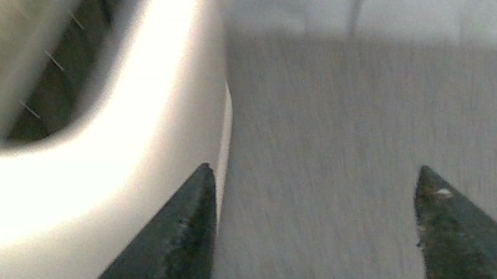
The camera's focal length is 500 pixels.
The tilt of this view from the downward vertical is 40 deg.
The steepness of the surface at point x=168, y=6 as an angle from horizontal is 15 deg.
